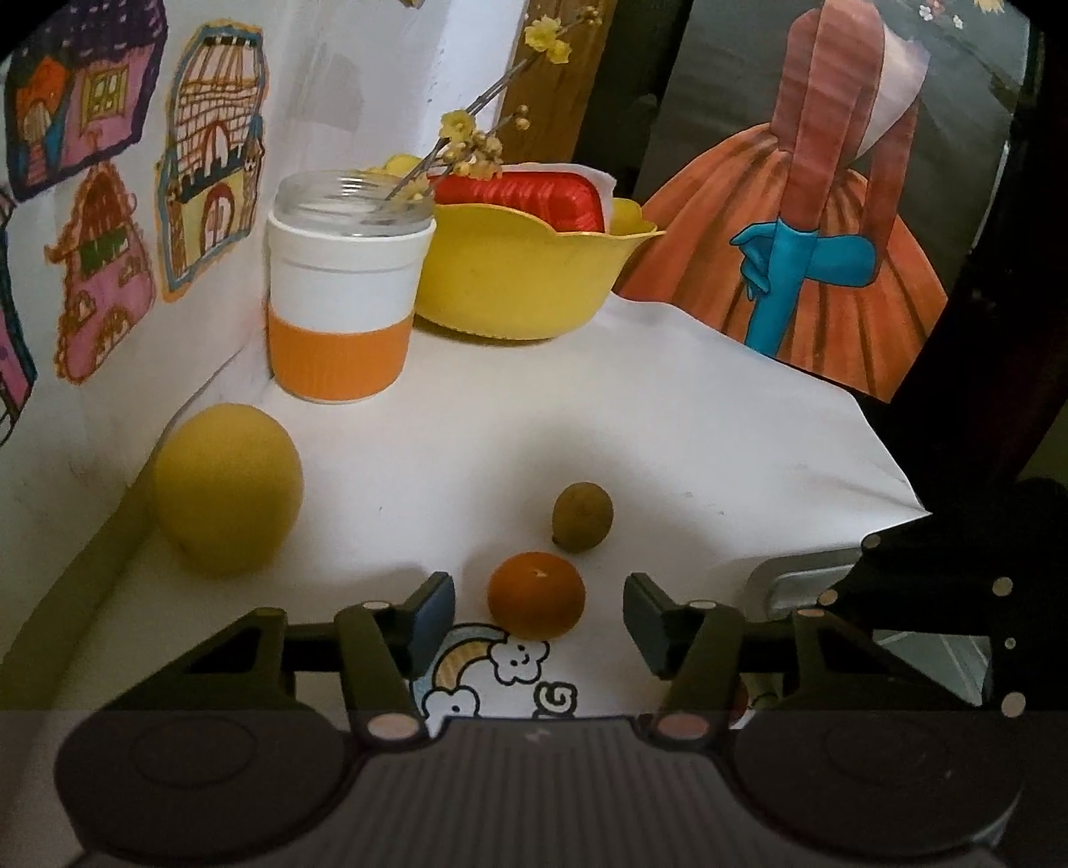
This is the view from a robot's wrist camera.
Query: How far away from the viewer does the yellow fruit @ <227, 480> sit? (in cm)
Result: Approx. 13.4 centimetres.
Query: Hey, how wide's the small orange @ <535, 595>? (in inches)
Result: Approx. 1.3 inches.
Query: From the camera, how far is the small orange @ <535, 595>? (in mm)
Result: Approx. 162 millimetres.
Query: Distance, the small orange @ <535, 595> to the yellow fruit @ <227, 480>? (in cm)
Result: Approx. 10.8 centimetres.
